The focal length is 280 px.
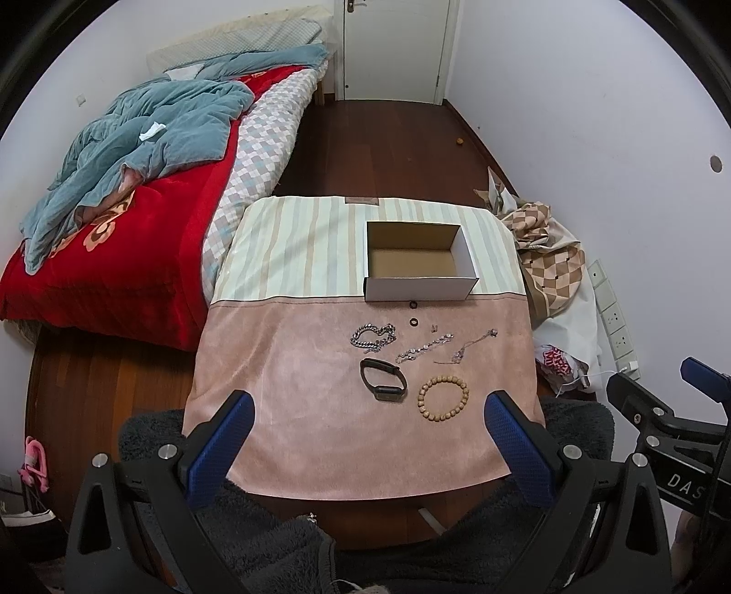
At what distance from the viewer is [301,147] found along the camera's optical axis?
1.475 m

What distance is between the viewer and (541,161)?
0.971m

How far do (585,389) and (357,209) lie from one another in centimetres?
88.3

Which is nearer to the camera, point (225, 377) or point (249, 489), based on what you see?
point (249, 489)

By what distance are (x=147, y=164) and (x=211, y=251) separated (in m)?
0.463

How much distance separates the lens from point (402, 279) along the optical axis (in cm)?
41.2

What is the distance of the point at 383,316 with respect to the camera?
18.04 inches

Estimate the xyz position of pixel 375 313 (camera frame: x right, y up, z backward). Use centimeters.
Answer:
(1.3, -0.6, -46.1)

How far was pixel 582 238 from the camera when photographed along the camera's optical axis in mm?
809

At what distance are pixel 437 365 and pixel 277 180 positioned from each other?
63.4 cm

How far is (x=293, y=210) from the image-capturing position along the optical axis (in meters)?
0.567

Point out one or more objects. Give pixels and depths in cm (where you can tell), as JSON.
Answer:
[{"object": "wooden bead bracelet", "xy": [442, 398]}, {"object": "black wristband", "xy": [382, 385], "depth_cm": 40.4}, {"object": "bed", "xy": [137, 206], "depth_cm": 51.5}, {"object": "pendant", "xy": [458, 355], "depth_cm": 43.0}, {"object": "closed door", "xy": [392, 46]}, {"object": "silver chain bracelet", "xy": [372, 337]}]

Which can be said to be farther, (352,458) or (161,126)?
(161,126)

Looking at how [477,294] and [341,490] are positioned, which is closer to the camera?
[341,490]

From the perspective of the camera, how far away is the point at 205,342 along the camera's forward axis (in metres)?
0.420

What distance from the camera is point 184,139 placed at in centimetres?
55.6

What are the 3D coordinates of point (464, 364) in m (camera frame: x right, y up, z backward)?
(0.154, -0.087, -0.423)

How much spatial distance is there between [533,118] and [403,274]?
3.896 ft
